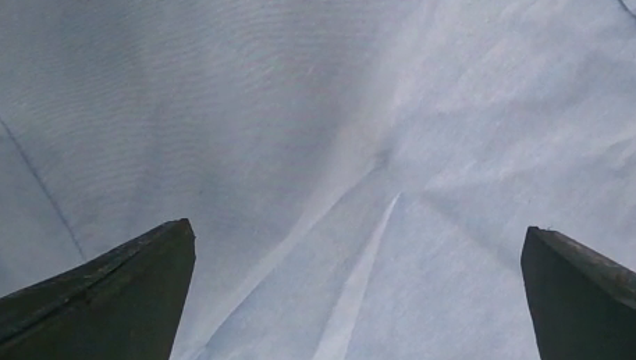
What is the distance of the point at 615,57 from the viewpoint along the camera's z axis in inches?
9.32

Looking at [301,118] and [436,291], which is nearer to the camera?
[301,118]

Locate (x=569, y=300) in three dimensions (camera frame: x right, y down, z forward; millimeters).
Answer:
(50, 24, 115)

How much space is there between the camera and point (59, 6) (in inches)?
7.45

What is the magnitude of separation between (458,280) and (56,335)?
177 mm

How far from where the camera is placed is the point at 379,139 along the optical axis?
0.724 ft

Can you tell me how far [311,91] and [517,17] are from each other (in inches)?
3.37

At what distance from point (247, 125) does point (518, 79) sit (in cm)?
10.7

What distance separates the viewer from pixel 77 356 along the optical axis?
0.10 m

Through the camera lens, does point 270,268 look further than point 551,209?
No

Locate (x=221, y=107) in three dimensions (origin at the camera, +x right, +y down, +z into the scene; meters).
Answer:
(-0.032, -0.025, 0.206)

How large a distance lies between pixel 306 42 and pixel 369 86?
0.03 metres

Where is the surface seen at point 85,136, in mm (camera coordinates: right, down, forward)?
(-74, -14, 198)

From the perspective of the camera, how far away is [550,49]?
0.23 m

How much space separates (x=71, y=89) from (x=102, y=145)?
0.065ft

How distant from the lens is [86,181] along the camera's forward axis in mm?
201

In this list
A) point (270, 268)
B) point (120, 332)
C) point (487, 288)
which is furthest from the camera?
point (487, 288)

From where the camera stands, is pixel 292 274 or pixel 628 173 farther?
pixel 628 173

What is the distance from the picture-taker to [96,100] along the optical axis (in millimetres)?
197

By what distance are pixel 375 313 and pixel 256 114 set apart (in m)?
0.09

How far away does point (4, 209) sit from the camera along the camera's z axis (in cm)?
19.7

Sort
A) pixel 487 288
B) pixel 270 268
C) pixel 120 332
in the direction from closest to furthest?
pixel 120 332, pixel 270 268, pixel 487 288

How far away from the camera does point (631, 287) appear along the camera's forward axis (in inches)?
3.87
